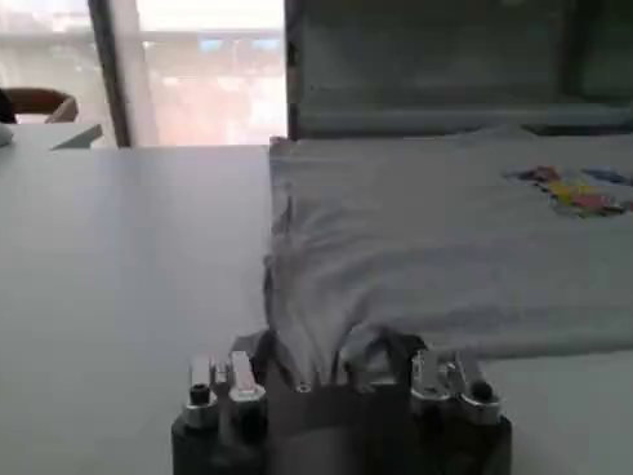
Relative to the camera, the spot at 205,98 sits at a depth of one hundred sixty-eight centimetres.
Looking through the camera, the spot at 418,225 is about thirty-four centimetres away.
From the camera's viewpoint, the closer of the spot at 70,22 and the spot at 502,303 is the spot at 502,303.
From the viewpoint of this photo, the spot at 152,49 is one hundred sixty centimetres away.
